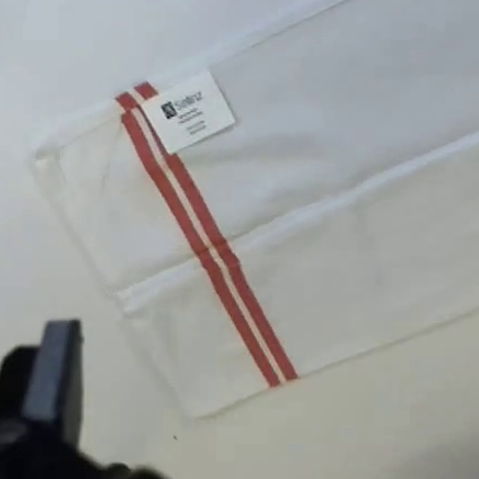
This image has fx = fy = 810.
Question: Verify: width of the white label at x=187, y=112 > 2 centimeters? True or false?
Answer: true

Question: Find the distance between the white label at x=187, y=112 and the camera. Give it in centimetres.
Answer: In camera coordinates, the white label at x=187, y=112 has a depth of 54.2 centimeters.

